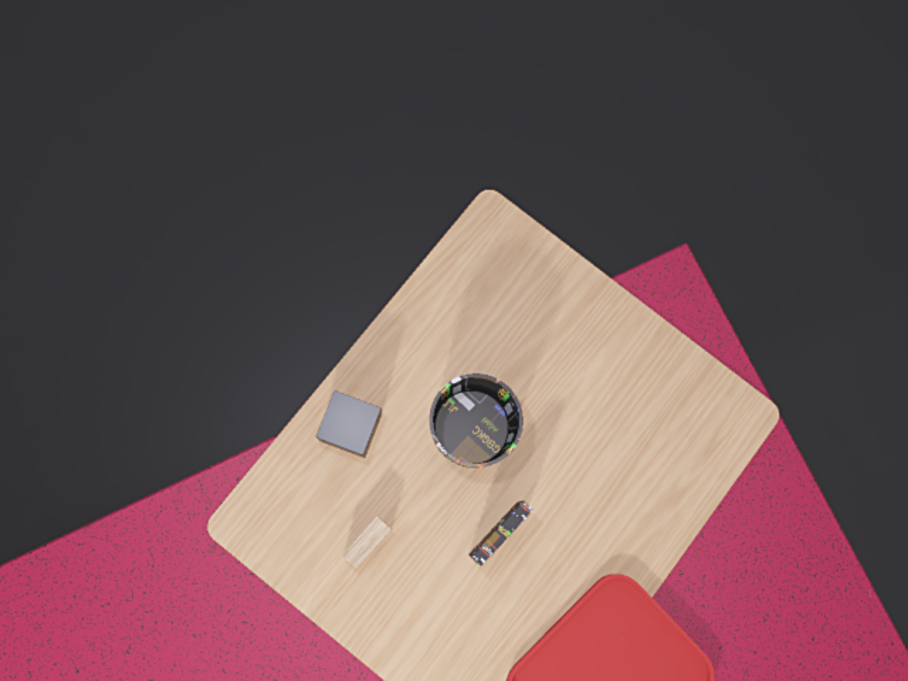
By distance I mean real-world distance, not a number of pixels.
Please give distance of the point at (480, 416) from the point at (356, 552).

About 7 inches.

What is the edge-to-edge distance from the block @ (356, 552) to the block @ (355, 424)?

About 2 inches.

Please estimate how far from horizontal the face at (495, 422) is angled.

About 0 degrees.

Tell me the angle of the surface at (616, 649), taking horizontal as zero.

About 0 degrees.

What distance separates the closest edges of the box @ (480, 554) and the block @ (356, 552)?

About 3 inches.

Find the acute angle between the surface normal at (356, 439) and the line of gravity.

About 0 degrees.

